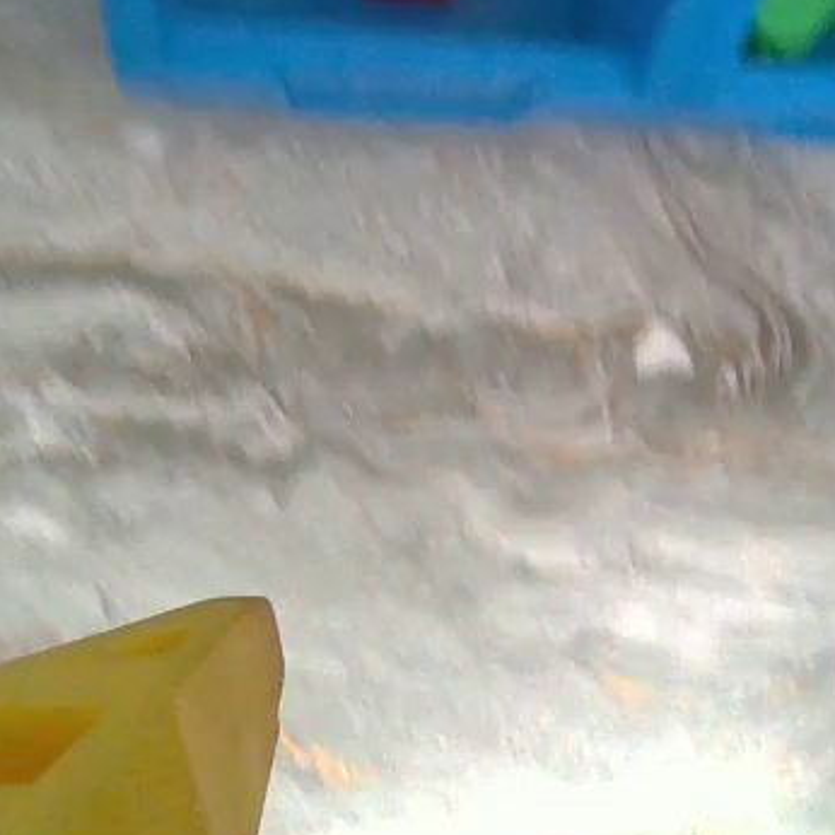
**tell me up or down in the wrist image to point at the tray @ (392, 73)
Format: JSON**
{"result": "up"}

**how much do we shift the wrist sideways to center the fingers on the tray @ (392, 73)
(Unit: m) Format: JSON Use signs: + is right.**
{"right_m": -0.045}

